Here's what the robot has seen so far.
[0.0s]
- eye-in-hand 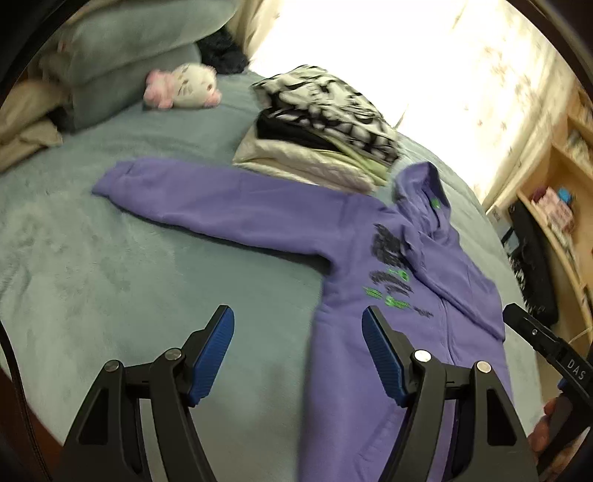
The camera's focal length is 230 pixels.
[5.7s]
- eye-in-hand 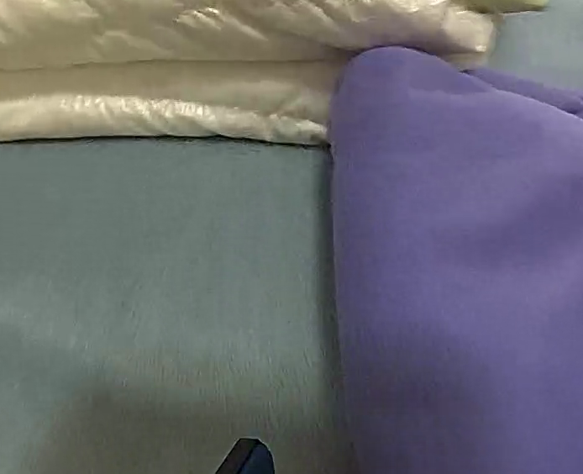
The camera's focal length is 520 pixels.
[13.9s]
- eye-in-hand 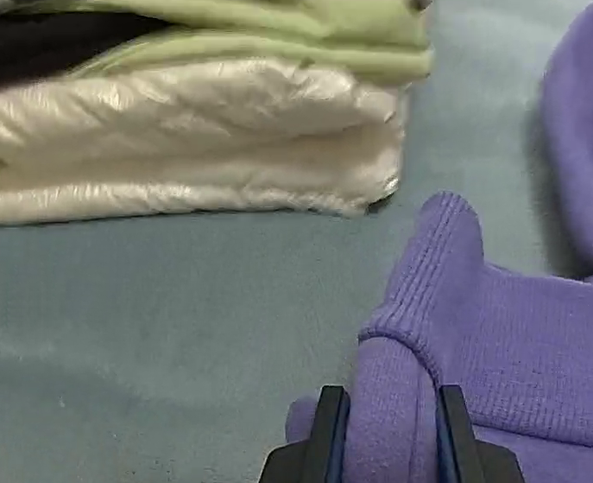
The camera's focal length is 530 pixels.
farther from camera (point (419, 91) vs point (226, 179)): Point (419, 91).
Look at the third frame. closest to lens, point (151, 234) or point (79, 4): Point (79, 4).
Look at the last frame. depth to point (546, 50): 34.6 cm.
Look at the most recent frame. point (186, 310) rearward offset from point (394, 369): 9.8 cm.
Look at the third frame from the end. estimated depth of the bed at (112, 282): 18.4 cm.
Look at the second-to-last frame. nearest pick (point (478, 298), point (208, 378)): Point (478, 298).
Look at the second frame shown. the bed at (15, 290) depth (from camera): 15.6 cm.
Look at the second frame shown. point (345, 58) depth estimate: 16.1 cm.
